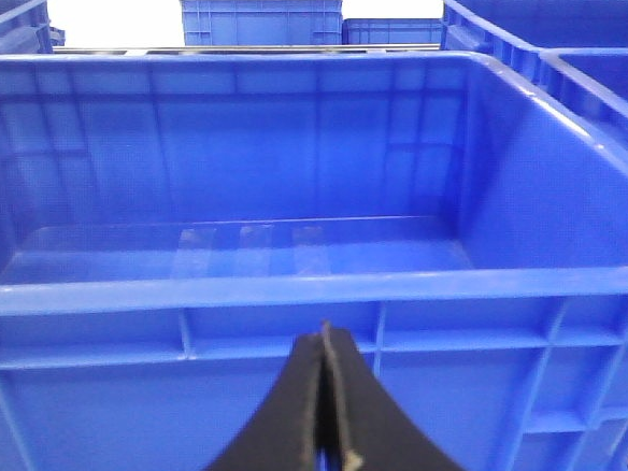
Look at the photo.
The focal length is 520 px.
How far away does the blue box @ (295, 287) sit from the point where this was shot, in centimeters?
17.7
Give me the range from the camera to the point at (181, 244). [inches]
18.0
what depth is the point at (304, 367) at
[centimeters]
9.6
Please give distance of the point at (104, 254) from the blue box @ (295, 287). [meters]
0.318
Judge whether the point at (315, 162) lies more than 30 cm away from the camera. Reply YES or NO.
YES
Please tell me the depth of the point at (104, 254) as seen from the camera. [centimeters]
44.6
